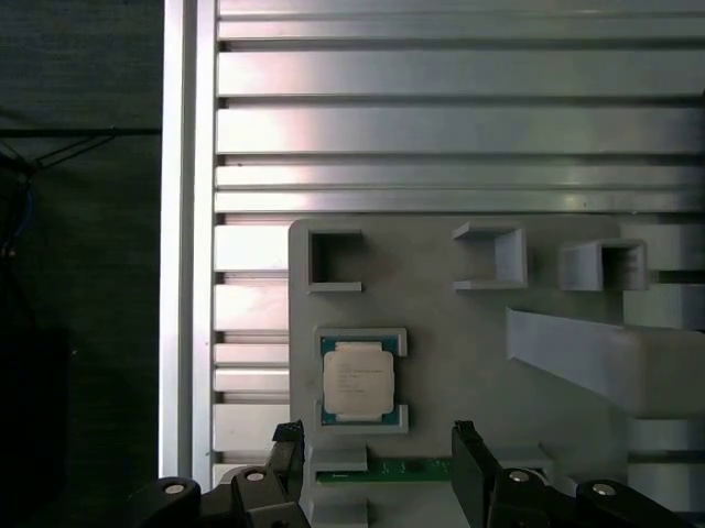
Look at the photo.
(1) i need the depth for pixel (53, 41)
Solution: Roughly 118.9 cm.
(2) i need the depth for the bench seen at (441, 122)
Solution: Roughly 29.5 cm.
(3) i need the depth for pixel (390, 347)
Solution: Roughly 27.2 cm.
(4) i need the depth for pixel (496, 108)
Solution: Roughly 29.5 cm.
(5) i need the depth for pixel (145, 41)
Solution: Roughly 118.1 cm.
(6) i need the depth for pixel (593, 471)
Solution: Roughly 28.0 cm.
